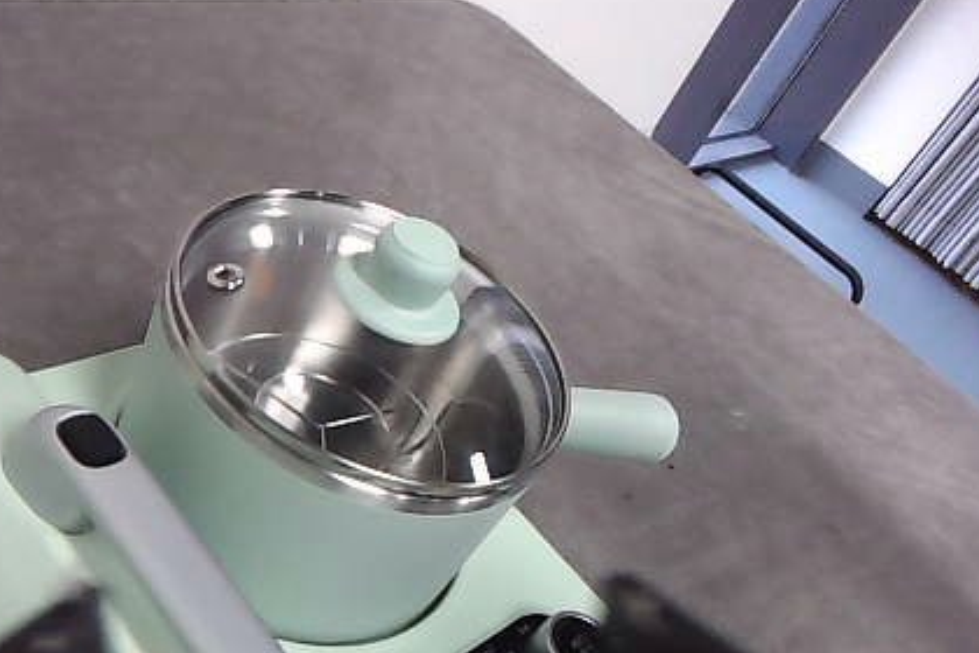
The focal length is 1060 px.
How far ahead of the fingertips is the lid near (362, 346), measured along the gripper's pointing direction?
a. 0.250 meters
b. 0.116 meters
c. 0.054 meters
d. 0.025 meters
a
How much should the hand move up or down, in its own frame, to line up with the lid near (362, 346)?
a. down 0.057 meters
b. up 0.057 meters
a
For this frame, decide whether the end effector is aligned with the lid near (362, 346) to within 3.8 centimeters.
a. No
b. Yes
a
